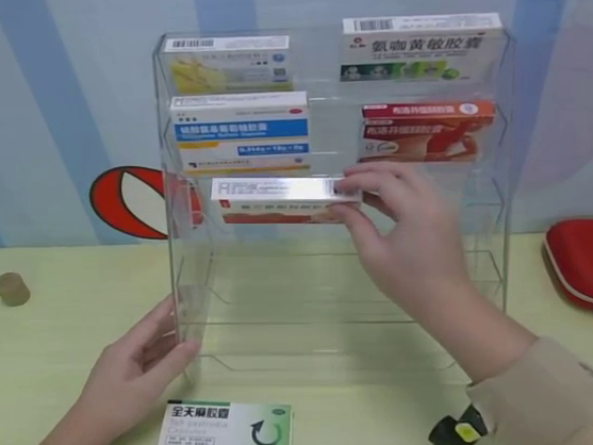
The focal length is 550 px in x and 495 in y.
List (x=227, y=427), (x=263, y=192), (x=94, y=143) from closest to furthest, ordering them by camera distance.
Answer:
(x=263, y=192)
(x=227, y=427)
(x=94, y=143)

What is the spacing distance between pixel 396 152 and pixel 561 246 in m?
0.286

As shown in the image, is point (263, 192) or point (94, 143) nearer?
point (263, 192)

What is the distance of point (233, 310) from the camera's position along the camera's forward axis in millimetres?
654

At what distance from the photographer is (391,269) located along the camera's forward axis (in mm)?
429

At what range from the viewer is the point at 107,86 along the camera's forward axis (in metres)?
0.541

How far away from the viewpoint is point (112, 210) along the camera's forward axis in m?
0.684

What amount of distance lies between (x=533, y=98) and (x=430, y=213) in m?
0.259

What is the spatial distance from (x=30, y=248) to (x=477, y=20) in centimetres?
61.7

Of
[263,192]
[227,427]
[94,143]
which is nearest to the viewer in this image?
[263,192]

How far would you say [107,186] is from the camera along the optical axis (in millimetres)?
656

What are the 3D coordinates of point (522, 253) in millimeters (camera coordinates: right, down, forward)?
(277, 41, 694)

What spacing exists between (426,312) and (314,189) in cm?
14.0

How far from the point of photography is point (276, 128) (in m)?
0.491

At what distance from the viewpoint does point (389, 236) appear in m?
0.432

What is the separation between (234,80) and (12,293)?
39.9 cm

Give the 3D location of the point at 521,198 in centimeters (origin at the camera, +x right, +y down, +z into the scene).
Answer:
(26.8, -3.2, 67.0)

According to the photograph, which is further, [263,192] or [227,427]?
[227,427]

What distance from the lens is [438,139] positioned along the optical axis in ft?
1.639

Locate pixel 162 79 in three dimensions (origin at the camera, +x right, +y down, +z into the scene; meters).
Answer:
(-0.118, -0.139, 0.473)

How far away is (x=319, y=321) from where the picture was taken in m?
0.639

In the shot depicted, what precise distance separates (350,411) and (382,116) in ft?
1.044
